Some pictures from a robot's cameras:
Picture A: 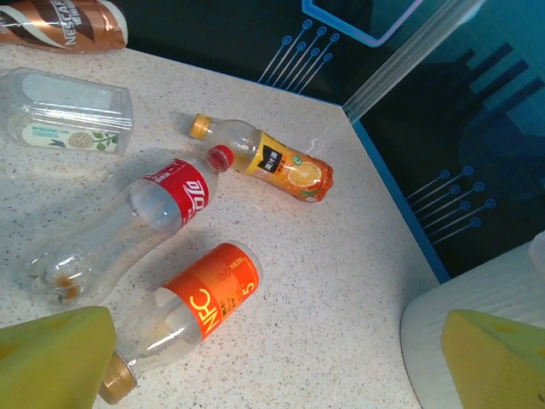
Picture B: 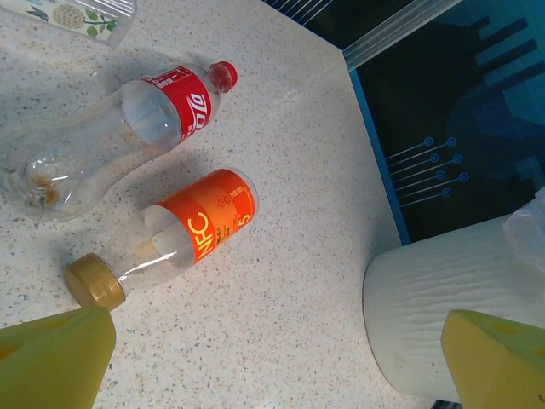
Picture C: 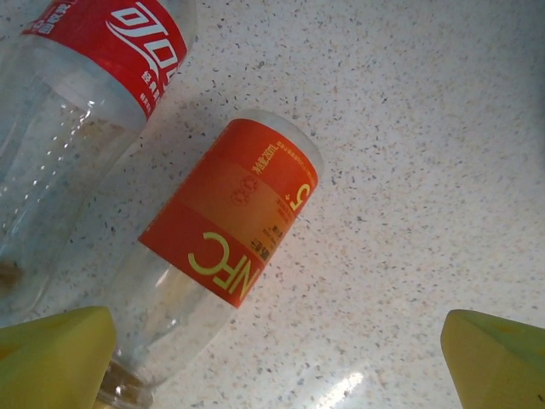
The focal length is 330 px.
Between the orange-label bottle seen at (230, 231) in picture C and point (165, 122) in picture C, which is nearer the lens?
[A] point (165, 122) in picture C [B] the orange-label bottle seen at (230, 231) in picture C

B

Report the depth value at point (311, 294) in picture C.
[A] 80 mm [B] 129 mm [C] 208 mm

C

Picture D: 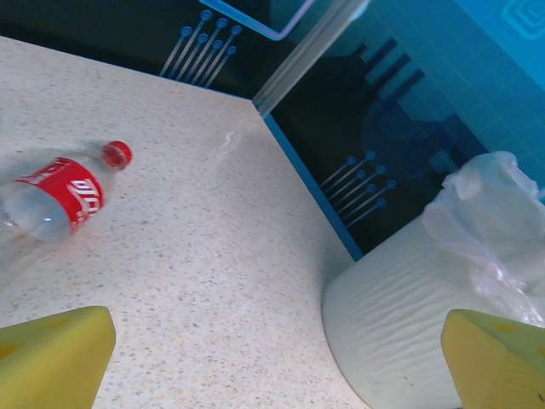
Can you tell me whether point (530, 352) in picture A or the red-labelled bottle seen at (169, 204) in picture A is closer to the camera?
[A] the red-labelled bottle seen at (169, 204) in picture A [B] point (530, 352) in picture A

B

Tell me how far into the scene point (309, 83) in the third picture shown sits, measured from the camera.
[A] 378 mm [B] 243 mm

B

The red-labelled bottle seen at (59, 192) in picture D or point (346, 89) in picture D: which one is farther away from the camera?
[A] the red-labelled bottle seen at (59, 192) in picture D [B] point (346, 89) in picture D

B

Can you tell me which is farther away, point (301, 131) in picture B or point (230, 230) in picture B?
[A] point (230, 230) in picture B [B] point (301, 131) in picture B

B

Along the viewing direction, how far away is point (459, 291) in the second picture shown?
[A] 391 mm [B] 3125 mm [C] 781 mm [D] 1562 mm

A

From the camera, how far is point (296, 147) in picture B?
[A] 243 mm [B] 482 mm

B

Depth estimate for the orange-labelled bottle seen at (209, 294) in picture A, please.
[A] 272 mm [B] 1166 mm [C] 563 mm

A

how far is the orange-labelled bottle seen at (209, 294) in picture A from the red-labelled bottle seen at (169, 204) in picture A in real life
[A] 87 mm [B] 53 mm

A

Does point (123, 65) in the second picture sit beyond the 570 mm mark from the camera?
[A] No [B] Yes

A

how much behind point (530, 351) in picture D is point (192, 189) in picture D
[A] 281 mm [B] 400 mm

B

